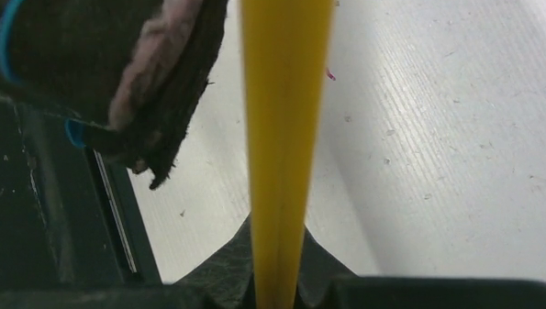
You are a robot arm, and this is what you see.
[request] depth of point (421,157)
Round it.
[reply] That's 28 centimeters.
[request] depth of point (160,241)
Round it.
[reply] That's 34 centimeters.
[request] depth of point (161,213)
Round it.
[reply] That's 34 centimeters.
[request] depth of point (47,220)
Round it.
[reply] That's 37 centimeters.
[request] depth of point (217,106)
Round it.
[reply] That's 34 centimeters.
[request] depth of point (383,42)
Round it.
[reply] That's 30 centimeters.
